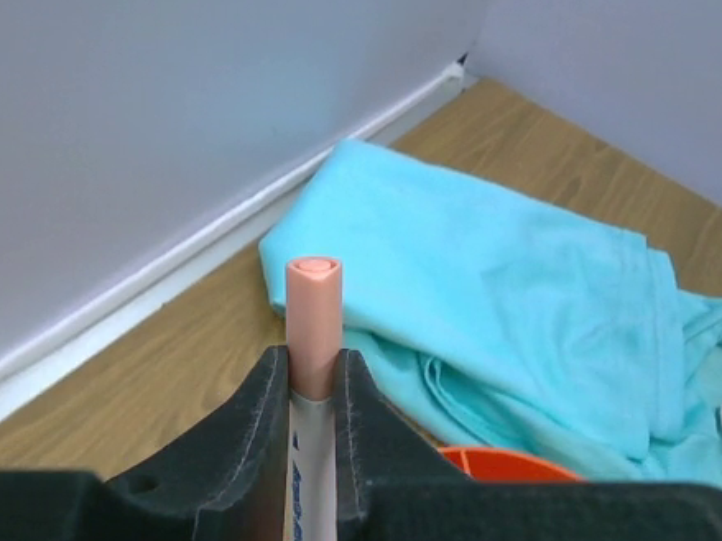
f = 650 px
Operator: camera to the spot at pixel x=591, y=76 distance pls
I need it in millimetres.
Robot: 607 millimetres.
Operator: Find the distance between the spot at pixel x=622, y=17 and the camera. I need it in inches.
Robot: 22.3 inches.
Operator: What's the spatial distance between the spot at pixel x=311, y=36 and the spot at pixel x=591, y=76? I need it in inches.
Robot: 12.5 inches.
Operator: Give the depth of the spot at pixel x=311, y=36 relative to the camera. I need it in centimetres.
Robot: 40.7 centimetres.
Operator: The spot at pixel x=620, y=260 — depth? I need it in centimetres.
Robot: 44.4 centimetres.
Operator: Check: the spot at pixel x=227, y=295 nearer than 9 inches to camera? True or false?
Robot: False.
